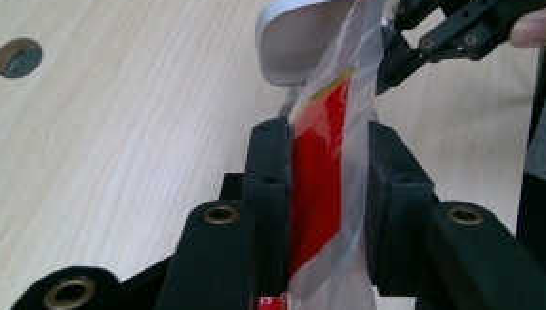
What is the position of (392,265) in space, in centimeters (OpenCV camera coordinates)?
(2.5, 2.3, 8.6)

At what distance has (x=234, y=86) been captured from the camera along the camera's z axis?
419 millimetres

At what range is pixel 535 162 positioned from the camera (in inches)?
40.34

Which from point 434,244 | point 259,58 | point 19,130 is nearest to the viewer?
point 434,244

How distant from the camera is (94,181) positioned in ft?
1.267

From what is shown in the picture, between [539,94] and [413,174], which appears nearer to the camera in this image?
[413,174]

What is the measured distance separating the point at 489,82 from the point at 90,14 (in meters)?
0.431

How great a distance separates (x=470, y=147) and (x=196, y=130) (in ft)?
0.869

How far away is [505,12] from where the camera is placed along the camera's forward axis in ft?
0.701

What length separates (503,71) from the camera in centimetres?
41.9

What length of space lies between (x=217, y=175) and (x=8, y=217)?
18.8 cm

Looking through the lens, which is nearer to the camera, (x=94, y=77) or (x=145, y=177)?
(x=145, y=177)

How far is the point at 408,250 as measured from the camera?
8.5cm

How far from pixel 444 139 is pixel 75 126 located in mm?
357

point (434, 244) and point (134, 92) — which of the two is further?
point (134, 92)

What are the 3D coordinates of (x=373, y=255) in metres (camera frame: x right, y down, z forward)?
(0.022, 0.022, 0.089)

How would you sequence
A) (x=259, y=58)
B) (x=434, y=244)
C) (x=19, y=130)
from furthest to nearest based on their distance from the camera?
(x=19, y=130)
(x=259, y=58)
(x=434, y=244)

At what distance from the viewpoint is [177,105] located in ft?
1.353

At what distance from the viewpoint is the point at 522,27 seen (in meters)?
0.214

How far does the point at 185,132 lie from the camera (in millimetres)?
402

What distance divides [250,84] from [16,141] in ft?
0.753

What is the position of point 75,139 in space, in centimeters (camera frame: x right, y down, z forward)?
(-18.8, -1.5, 40.2)

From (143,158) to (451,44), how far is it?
0.284 m
